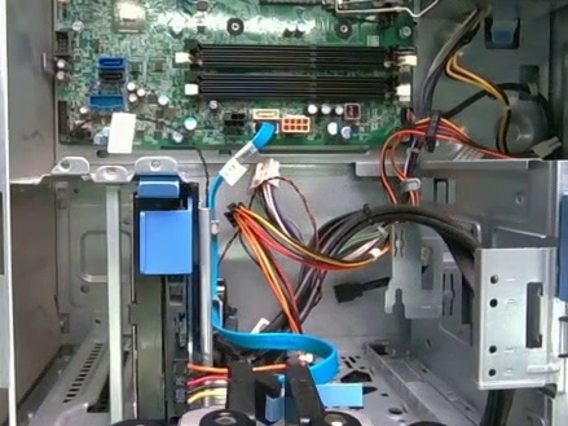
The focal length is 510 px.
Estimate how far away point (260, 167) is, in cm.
35.6
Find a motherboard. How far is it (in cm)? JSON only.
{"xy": [206, 25], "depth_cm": 34.7}
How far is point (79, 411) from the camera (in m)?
0.25
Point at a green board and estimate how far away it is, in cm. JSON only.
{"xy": [132, 13], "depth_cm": 34.2}
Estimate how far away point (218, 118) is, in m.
0.35
